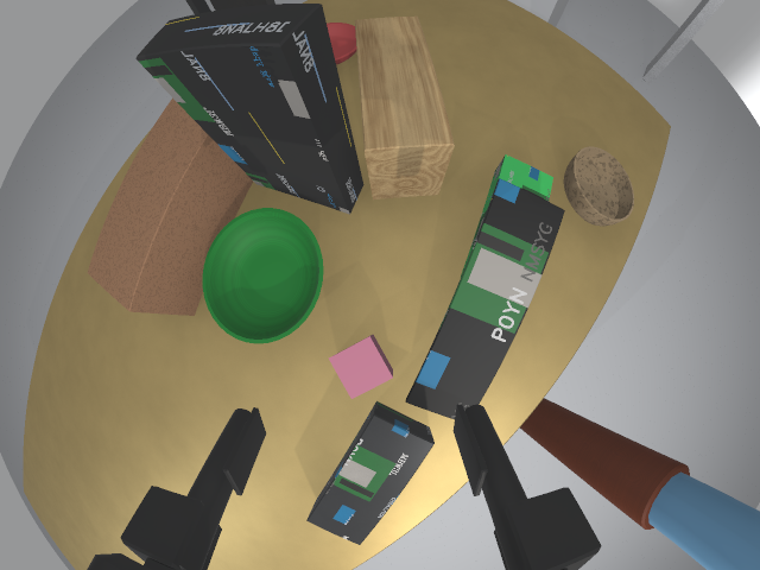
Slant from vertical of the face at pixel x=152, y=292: 0 degrees
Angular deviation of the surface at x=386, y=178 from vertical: 0 degrees
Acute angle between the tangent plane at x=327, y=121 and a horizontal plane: 90 degrees
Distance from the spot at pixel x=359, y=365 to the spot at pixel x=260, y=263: 11.5 centimeters
